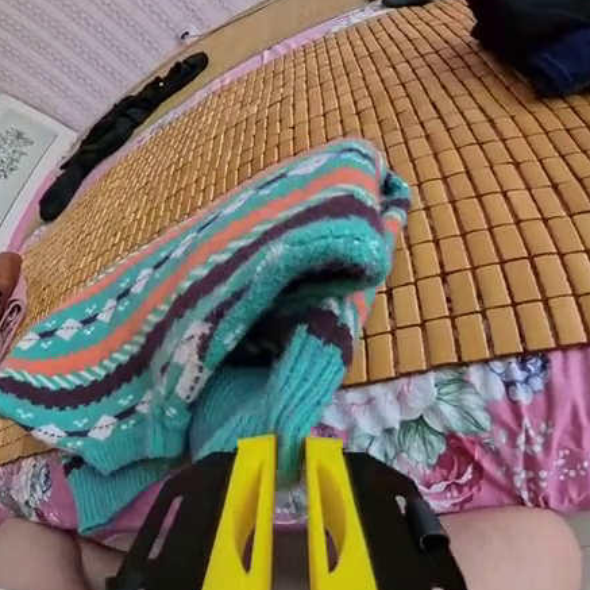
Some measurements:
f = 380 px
Seen from the camera, the spot at pixel (215, 479) lies at a depth of 3 in.
Measured from the camera, the spot at pixel (12, 308) is 33 in away.
Looking through the camera, the spot at pixel (164, 137) is about 36 in away.
The image puts the spot at pixel (344, 523) at a depth of 3 in.
Going straight from the spot at pixel (471, 258) to the spot at pixel (344, 523) covers 11 in.
Measured from the camera, the spot at pixel (232, 155) is 24 in away.
Between the spot at pixel (155, 178) and the spot at pixel (471, 258), the object deeper in the scene is the spot at pixel (155, 178).
The actual distance between the spot at pixel (155, 178) and the spot at pixel (12, 308) is close to 20 in.
